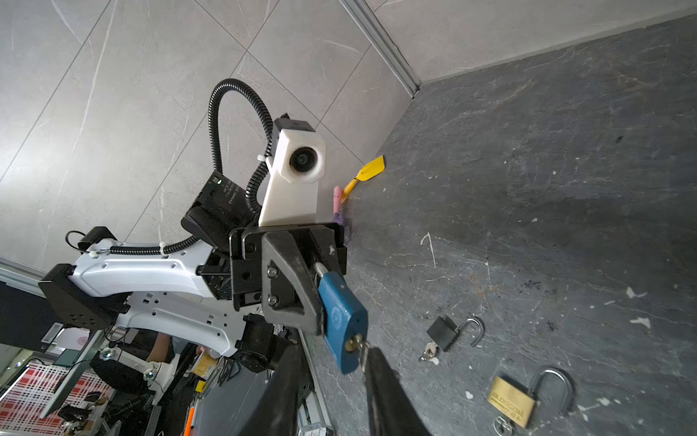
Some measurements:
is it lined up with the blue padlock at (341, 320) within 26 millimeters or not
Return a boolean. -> true
